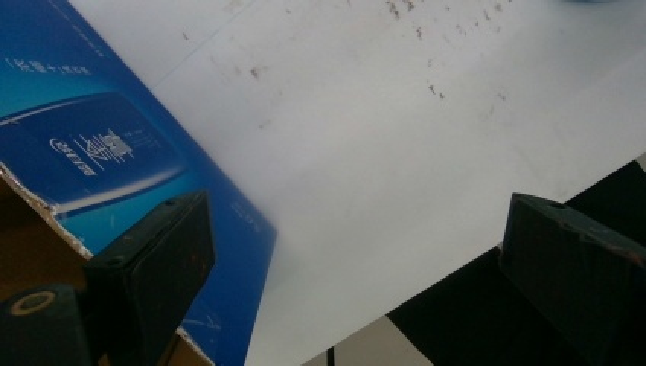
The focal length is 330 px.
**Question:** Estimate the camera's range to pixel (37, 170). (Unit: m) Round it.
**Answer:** Approx. 0.15 m.

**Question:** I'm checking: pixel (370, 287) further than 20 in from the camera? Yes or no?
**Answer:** No.

